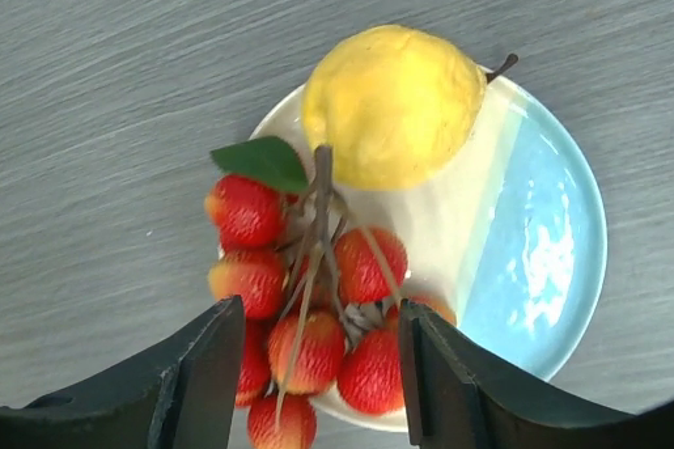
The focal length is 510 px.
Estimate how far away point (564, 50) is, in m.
0.257
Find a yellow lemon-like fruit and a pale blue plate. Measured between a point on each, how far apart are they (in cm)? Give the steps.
Yellow lemon-like fruit: at (394, 102), depth ≈ 20.2 cm
Pale blue plate: at (539, 255), depth ≈ 26.9 cm
Offset in the image plane ≈ 10.4 cm
Depth offset = 26.9 - 20.2 = 6.7 cm
Distance = √(offset in the image plane² + depth offset²) = √(10.4² + 6.7²) = 12.4 cm
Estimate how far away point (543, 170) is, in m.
0.262
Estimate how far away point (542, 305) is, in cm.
27.3
